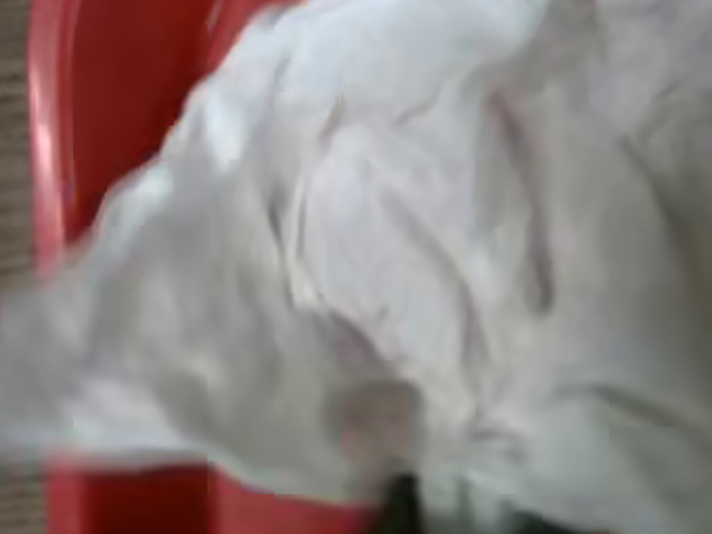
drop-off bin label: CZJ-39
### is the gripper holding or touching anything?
the dark tip at the bottom seems to be right up against the white material, but the blur makes it hard to tell if it's gripping it.

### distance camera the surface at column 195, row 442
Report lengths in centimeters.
~9.6 centimeters

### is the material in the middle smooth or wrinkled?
it's wrinkled, with lots of creases and folds.

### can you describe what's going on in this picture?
a wrinkled white cloth-like sheet fills most of the view, lying over a red plastic tray or bin. a bit of a brown, wood-like surface shows along the left side. the whole picture is pretty blurry.

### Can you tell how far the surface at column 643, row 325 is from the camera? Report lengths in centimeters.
~8.1 centimeters

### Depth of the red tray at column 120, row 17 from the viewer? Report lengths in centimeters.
~9.2 centimeters

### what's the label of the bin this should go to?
CZJ-39

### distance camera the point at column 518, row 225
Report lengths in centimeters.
~8.5 centimeters

